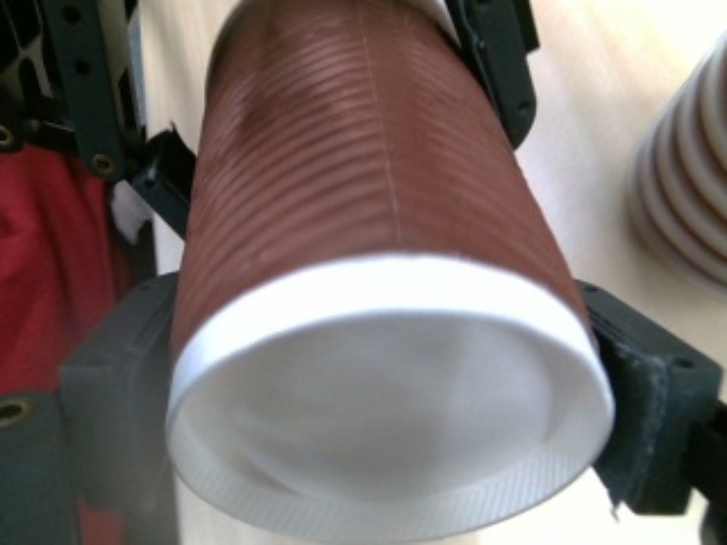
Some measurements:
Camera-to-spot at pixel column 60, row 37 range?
0.090 m
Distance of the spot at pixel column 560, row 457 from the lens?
0.077 m
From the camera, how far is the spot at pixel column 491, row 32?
0.100 m
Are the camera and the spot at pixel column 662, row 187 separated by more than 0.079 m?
yes
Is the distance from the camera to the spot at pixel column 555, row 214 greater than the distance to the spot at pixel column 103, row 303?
no
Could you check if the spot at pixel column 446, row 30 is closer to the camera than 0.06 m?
no
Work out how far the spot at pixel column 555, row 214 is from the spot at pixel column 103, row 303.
0.230 m
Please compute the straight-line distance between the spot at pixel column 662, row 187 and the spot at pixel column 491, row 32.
0.108 m
